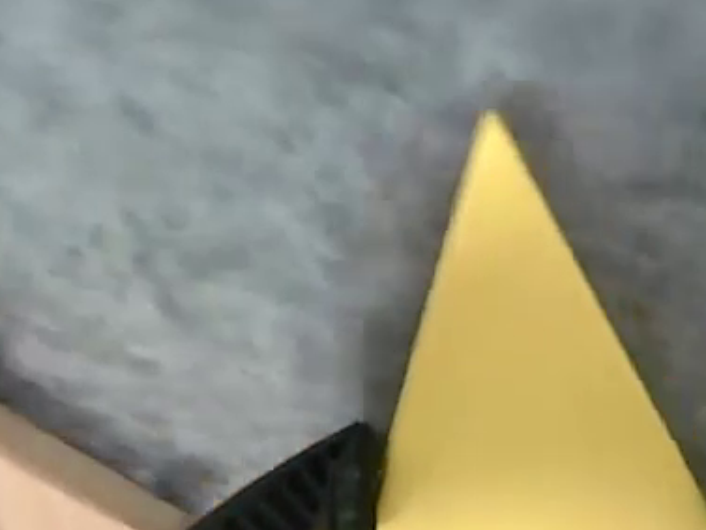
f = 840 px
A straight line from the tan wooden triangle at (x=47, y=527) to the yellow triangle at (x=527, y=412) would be seven centimetres long.
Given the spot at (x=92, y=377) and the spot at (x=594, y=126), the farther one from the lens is the spot at (x=92, y=377).
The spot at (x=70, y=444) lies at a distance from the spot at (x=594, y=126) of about nine centimetres.
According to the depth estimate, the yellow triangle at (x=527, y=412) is eleven centimetres from the camera.
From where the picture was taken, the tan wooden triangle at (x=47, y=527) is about twelve centimetres away.
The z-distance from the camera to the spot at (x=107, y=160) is eleven centimetres.
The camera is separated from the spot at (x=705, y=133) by ten centimetres.
